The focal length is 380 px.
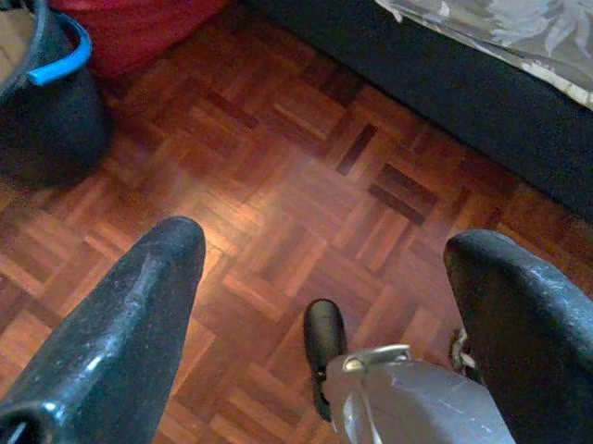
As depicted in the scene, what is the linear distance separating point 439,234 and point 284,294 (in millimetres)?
318

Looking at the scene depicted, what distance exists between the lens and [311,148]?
731 mm

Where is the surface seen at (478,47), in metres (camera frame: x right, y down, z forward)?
(0.259, -0.248, 0.525)

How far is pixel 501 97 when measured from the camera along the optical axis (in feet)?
1.881

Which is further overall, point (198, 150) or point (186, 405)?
point (198, 150)

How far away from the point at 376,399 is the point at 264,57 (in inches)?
27.63

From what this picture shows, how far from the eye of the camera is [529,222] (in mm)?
726

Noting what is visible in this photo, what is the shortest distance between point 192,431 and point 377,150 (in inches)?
23.87

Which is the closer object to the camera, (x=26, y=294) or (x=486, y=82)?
(x=486, y=82)

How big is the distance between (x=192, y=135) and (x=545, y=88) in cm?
59.3

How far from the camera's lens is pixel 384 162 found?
734mm

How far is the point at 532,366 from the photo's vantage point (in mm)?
66

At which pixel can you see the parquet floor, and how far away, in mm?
[277,176], 715 mm

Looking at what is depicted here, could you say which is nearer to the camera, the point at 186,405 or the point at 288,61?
the point at 186,405

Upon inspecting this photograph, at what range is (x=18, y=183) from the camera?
676 millimetres

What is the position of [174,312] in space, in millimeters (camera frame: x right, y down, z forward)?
(-25, 19, 76)

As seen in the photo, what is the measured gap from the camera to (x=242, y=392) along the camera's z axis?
2.050ft

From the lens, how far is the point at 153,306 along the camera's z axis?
6.5 centimetres
